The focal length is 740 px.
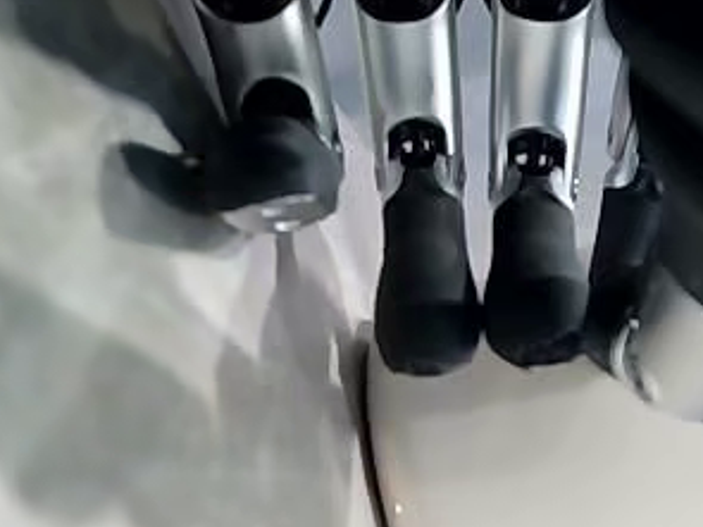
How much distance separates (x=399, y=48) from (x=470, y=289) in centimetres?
4.4

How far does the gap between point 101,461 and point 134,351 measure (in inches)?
0.58

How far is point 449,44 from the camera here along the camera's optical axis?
0.435 ft

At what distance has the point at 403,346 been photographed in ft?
0.41

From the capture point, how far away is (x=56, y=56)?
9.3 cm

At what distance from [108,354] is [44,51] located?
0.04m

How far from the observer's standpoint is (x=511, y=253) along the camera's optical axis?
0.414 ft

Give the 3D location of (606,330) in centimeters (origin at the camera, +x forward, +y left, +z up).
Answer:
(11.6, -4.1, -1.1)

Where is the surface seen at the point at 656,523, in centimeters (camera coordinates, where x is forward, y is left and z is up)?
(13.4, -5.8, -5.0)

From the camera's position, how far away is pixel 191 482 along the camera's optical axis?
9.6cm

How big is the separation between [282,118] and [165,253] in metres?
0.03

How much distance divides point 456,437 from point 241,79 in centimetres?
7.8

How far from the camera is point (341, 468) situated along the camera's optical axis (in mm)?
143

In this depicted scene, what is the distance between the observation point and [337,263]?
7.09 inches

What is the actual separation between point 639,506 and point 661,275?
0.213 ft

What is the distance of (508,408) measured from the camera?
0.14 meters

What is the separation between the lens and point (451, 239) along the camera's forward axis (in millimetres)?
133

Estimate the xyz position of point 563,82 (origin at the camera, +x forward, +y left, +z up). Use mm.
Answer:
(127, -38, 33)
